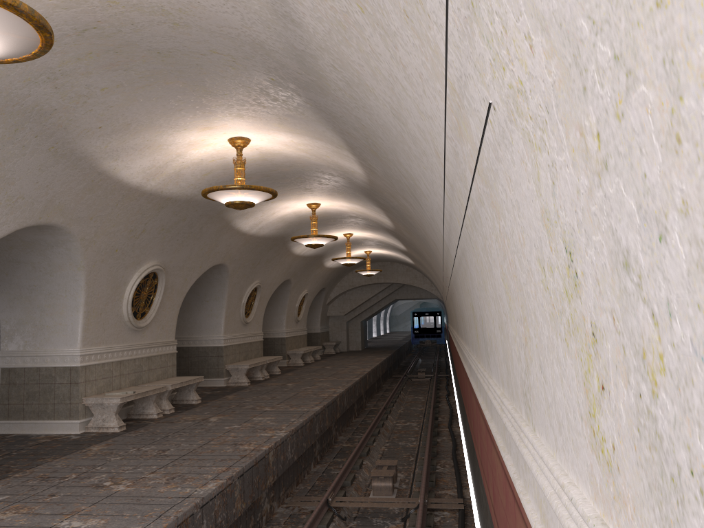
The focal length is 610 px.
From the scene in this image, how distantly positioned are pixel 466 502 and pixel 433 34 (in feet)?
26.1

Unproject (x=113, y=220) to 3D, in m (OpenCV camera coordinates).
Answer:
(-3.44, -0.63, 8.79)

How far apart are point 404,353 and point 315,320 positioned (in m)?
11.4

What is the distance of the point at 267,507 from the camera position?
7895 millimetres

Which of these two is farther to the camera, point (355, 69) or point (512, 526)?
point (355, 69)

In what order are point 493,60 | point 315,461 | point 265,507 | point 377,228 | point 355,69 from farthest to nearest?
1. point 377,228
2. point 315,461
3. point 265,507
4. point 355,69
5. point 493,60

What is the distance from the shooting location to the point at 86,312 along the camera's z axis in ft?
29.9

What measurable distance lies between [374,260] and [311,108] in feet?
66.8

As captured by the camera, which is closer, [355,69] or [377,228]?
[355,69]

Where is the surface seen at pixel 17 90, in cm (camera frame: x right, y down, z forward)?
(-306, -159, 558)

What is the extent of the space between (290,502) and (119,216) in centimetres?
472

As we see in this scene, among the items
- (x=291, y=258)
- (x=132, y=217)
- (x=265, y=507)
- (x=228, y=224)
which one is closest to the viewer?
(x=265, y=507)

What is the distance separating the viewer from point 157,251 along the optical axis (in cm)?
1056

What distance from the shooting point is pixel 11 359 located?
9175 millimetres

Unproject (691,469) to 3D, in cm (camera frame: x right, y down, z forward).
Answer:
(32, 20, 58)

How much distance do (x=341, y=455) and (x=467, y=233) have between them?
9.47 metres

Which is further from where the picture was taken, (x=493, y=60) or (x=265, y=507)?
(x=265, y=507)

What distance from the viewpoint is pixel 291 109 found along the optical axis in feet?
21.4

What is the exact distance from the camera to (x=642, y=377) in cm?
70

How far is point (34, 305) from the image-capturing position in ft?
30.0

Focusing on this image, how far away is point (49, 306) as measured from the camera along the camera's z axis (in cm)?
911

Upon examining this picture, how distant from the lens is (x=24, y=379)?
9117 mm

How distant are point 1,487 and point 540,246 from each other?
6.59m
